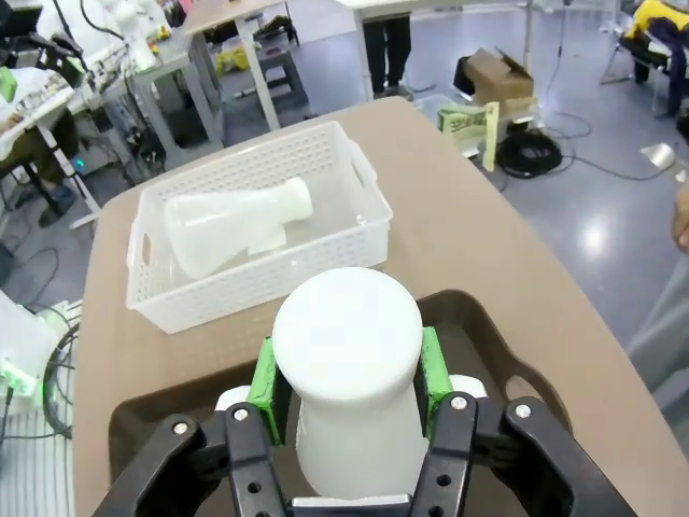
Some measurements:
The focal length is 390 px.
Report the depth value at the surface at (x=350, y=194). Roughly is fine. Tell me briefly. 20 inches.
Report the depth value at the surface at (x=497, y=377). Roughly is fine. Tell me briefly. 13 inches.
Report the depth value at the surface at (x=419, y=73). Roughly is fine. Tell me briefly. 102 inches.
Report the depth value at the surface at (x=294, y=209). Roughly is fine. Tell me briefly. 18 inches.
Report the depth value at the surface at (x=118, y=277). Roughly is fine. Tell me briefly. 20 inches.
Report the depth value at the surface at (x=465, y=185). Roughly is fine. Tell me briefly. 19 inches.
Along the viewing direction, how far away is the surface at (x=126, y=121)? Roughly is fine. Answer in a sentence. It's roughly 97 inches from the lens.
